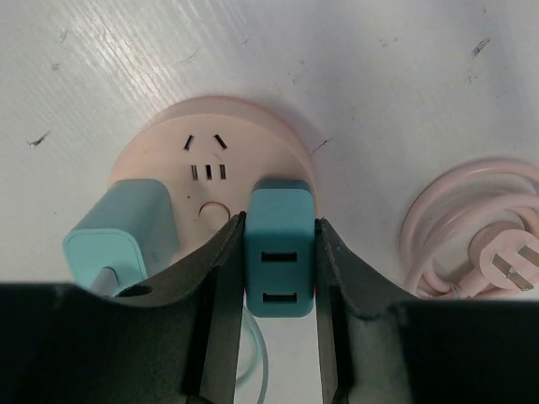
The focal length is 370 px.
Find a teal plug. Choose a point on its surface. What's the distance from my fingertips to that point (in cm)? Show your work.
Where the fingertips would meet: at (283, 225), depth ≈ 14.9 cm
Teal plug: at (282, 214), depth ≈ 13.8 cm
Forward = object depth − fingertip depth = 13.8 − 14.9 = -1.1 cm
Right of the fingertips ≈ 0.0 cm
Down from the fingertips ≈ -0.5 cm
Distance = √(forward² + right² + down²) = √((-1.1)² + 0.0² + (-0.5)²) = 1.2 cm
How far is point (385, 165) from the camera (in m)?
0.196
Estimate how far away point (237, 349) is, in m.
0.117
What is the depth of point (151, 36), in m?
0.164
